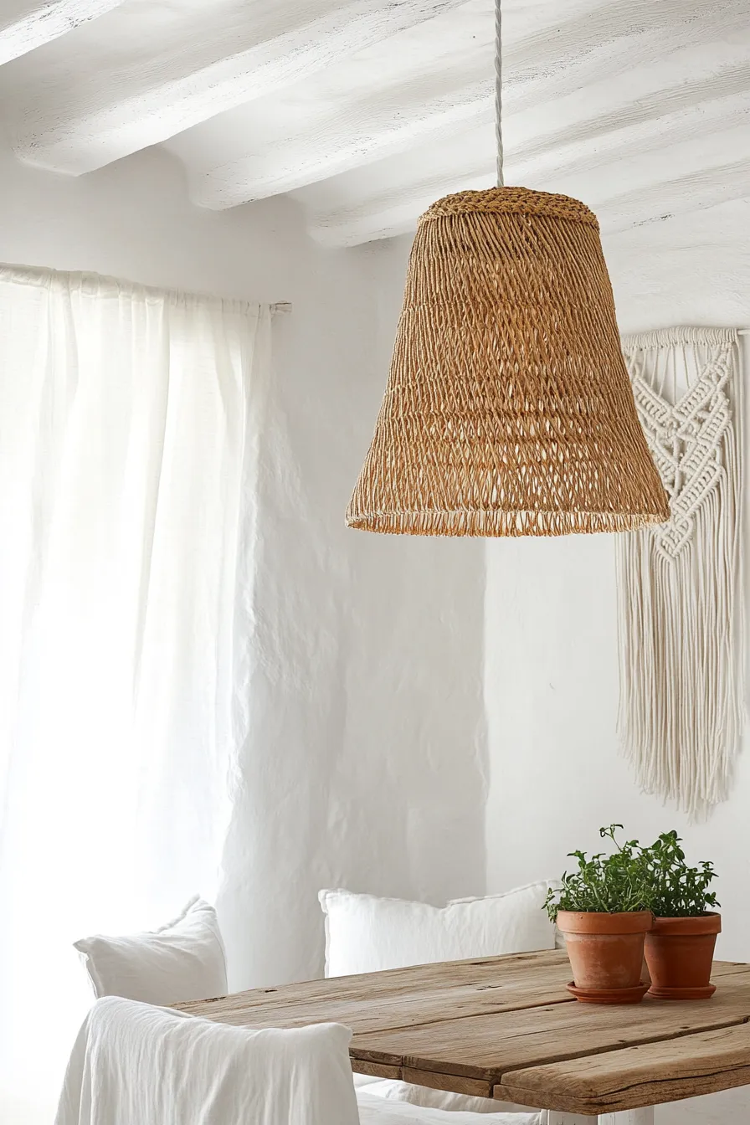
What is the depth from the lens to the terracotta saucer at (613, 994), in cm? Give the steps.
Edge pixels: (567, 989), (648, 990)
True size across the line of sight ≈ 12.3 cm
Size in pixels = √((648 - 567)² + (990 - 989)²) = 81 px
Focal length ≈ 1330 px
Distance from the camera = focal length × true size / size in pixels = 1330 × 12.3 / 81 = 202.0 cm
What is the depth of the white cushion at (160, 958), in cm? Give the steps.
Edge pixels: (92, 987), (222, 941)
True size across the line of sight ≈ 26.0 cm
Size in pixels = √((222 - 92)² + (987 - 941)²) = 138 px
Distance from the camera = focal length × true size / size in pixels = 1330 × 26.0 / 138 = 250.6 cm
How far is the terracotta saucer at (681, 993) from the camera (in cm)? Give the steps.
Edge pixels: (648, 993), (715, 991)
True size across the line of sight ≈ 10.4 cm
Size in pixels = √((715 - 648)² + (993 - 991)²) = 67 px
Distance from the camera = focal length × true size / size in pixels = 1330 × 10.4 / 67 = 206.4 cm
